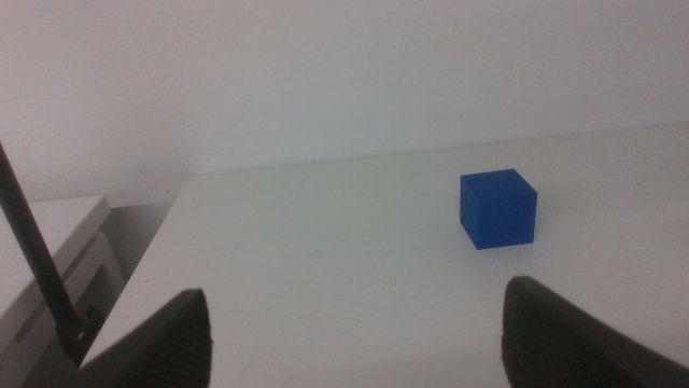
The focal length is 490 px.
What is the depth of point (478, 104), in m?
0.621
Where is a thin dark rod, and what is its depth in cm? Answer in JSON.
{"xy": [15, 205], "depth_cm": 41.5}
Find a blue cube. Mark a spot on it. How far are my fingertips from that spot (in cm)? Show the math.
Where the fingertips would meet: at (360, 321), depth ≈ 11.9 cm
Blue cube: at (498, 195), depth ≈ 42.0 cm
Ahead = object depth − fingertip depth = 42.0 − 11.9 = 30.1 cm
Right of the fingertips ≈ 12.9 cm
Down from the fingertips ≈ -3.0 cm
Straight-line distance = √(ahead² + right² + down²) = √(30.1² + 12.9² + (-3.0)²) = 32.9 cm
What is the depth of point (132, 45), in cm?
58.1
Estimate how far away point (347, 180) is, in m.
0.602
